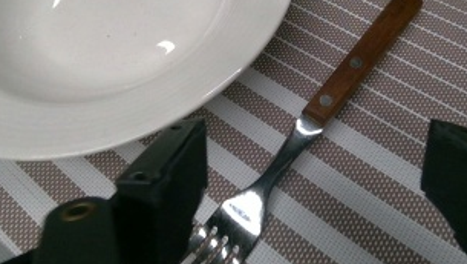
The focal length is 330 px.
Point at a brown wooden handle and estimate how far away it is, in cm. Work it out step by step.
Position in the image: (401, 9)
Endpoints: (353, 49), (373, 65)
Span in pixels = sqrt((373 - 353)**2 + (65 - 49)**2) = 26 px
True span ~ 1.4 cm
Depth = focal length * true span / span in pixels = 330 * 1.4 / 26 = 17.8 cm
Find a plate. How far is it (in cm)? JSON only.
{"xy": [117, 19], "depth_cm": 19.9}
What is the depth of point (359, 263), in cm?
14.0
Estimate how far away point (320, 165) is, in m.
0.159
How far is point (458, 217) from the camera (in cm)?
8.5
